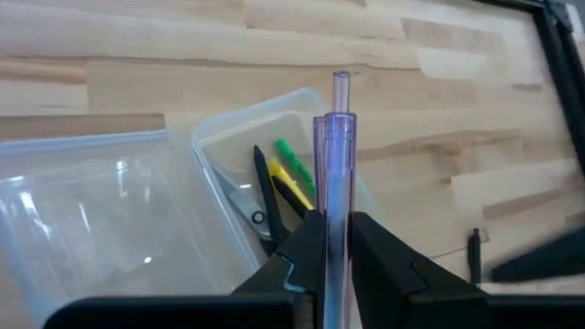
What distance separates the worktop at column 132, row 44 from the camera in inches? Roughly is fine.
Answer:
Its depth is about 11 inches.
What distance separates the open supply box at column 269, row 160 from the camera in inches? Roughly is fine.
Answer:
Its depth is about 12 inches.
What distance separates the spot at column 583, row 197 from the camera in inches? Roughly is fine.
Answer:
Its depth is about 20 inches.
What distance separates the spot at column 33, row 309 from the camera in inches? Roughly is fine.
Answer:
Its depth is about 9 inches.
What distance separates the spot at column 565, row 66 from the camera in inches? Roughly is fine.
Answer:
Its depth is about 22 inches.
